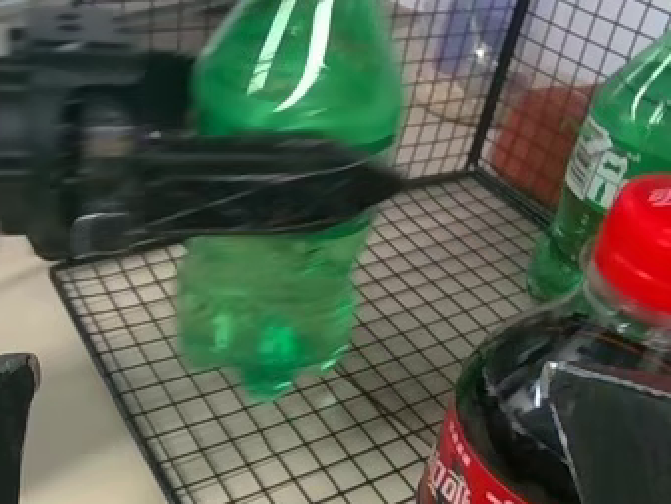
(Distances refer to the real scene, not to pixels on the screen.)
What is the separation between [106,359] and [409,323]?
142 millimetres

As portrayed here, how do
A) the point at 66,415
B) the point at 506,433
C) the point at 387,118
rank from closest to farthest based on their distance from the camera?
the point at 506,433 → the point at 387,118 → the point at 66,415

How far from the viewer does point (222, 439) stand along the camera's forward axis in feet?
0.994

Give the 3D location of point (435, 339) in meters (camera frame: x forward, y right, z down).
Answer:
(0.370, 0.045, 0.041)

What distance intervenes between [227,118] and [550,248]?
7.91 inches

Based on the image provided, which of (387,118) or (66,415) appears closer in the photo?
(387,118)

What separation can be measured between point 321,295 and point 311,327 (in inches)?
0.56

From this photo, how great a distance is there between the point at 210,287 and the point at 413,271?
17.0 cm

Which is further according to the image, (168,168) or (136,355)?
(136,355)

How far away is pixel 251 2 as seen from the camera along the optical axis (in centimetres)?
22.5

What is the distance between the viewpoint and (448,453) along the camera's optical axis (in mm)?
192

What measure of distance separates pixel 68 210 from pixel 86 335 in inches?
6.15

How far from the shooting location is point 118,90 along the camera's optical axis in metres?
0.199

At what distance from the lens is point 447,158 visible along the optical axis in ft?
1.672

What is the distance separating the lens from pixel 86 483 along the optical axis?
0.278m

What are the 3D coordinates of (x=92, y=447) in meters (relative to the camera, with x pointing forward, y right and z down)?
(0.291, -0.094, 0.076)

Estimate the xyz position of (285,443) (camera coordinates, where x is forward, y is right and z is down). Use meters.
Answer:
(0.307, -0.020, 0.076)

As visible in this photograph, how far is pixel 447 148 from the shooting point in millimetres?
514

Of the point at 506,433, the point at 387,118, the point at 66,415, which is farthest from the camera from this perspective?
the point at 66,415

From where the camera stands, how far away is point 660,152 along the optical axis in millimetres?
324

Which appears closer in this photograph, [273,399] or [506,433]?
[506,433]

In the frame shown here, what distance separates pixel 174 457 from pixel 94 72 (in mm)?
157

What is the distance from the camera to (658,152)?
0.324 metres
